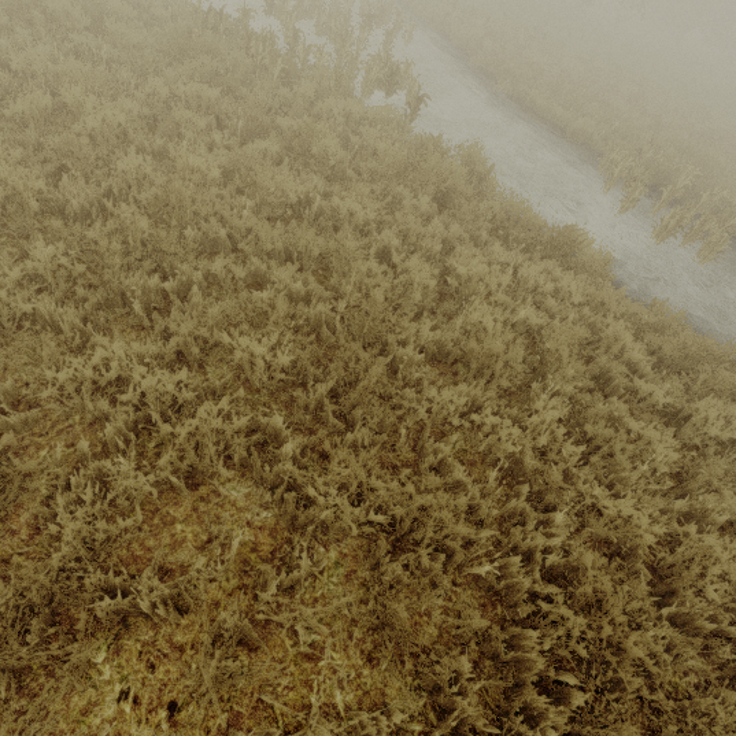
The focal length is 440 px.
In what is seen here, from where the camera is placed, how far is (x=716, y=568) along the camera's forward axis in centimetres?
348

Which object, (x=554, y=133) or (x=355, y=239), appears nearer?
(x=355, y=239)

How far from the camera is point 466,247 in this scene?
585 cm

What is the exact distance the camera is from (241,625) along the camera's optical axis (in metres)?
2.68

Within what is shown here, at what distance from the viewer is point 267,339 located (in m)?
4.11

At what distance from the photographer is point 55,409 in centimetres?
325

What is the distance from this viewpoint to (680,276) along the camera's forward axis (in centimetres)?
806

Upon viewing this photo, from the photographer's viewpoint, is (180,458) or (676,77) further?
(676,77)

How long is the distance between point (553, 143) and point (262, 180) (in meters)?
9.04

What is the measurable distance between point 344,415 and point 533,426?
175 cm

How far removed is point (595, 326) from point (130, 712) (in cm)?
575

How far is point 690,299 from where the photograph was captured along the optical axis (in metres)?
7.56

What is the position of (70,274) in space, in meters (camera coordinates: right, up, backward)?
(-2.88, 0.91, -4.27)

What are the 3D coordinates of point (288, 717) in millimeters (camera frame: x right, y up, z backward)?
(-466, -2051, -2693)

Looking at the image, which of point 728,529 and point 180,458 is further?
point 728,529

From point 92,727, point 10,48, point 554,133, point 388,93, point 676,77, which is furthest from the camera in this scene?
point 676,77

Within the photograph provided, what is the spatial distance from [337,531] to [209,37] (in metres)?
8.25

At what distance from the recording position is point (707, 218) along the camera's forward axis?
8.69 meters

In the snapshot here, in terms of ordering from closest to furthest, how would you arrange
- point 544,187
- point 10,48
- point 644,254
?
point 10,48
point 644,254
point 544,187

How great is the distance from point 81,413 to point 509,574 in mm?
3493

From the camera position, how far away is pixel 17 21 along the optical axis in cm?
647

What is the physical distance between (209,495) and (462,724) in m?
2.23

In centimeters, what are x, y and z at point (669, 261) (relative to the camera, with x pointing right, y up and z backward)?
(588, 210, -835)
